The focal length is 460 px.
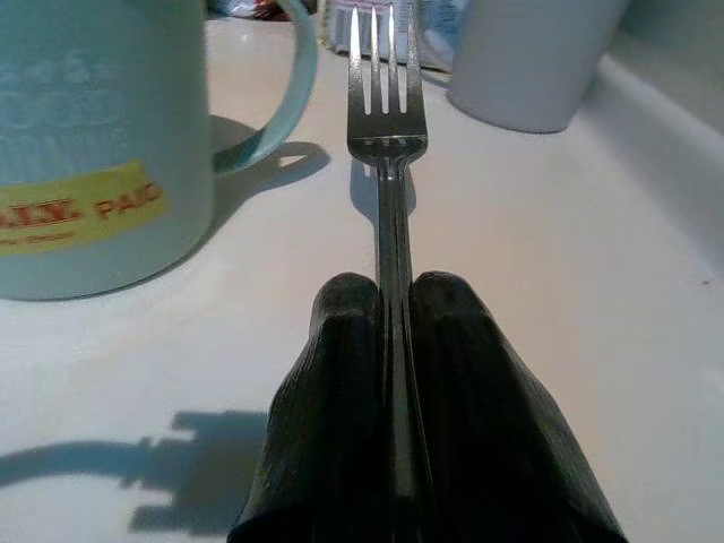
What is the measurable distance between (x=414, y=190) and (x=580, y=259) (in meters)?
0.067

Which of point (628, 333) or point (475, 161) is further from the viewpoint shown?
point (475, 161)

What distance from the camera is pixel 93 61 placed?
0.279 ft

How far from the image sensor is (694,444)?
0.368 feet

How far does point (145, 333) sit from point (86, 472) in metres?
0.034

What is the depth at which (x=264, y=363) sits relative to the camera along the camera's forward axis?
0.361 ft

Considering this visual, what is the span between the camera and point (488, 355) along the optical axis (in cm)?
6.9

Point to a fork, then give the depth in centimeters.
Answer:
[386,135], 14.7 centimeters

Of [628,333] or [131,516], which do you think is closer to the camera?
[131,516]

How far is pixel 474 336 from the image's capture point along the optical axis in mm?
72

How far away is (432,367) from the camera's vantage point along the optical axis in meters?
0.073

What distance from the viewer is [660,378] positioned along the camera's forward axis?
5.01 inches

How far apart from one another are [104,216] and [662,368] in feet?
0.499

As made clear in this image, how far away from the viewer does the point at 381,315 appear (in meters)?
0.098

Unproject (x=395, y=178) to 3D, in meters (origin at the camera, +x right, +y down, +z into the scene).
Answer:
(0.010, -0.027, 0.140)

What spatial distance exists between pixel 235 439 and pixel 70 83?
0.076 m

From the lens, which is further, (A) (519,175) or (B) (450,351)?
(A) (519,175)

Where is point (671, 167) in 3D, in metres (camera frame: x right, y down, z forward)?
(0.137, -0.044, 0.202)
